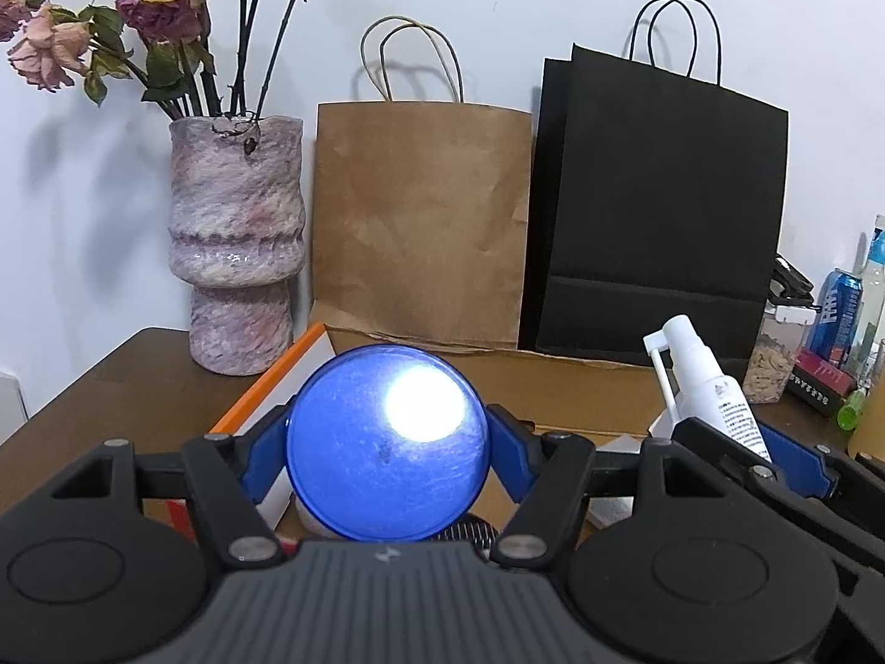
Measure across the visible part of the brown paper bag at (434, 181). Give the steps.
Physical span ~ 19.8 cm
Endpoints: (315, 174), (528, 187)
Apparent span = sqrt((528 - 315)**2 + (187 - 174)**2) = 213 px
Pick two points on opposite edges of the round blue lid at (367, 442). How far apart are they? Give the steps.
Physical span ~ 5.8 cm
Endpoints: (287, 442), (487, 442)
Apparent span = 487 - 287 = 200 px
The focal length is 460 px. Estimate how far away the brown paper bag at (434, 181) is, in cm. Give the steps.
Depth = focal length * physical span / apparent span = 460 * 19.8 / 213 = 42.8 cm
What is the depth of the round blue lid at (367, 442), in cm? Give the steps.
Depth = focal length * physical span / apparent span = 460 * 5.8 / 200 = 13.3 cm
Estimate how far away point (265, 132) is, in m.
0.34
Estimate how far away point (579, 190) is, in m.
0.34
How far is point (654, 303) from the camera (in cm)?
35.9
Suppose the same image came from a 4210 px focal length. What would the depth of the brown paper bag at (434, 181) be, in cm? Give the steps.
Depth = focal length * physical span / apparent span = 4210 * 19.8 / 213 = 391.4 cm
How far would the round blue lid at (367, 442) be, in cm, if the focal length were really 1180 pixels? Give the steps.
Depth = focal length * physical span / apparent span = 1180 * 5.8 / 200 = 34.2 cm
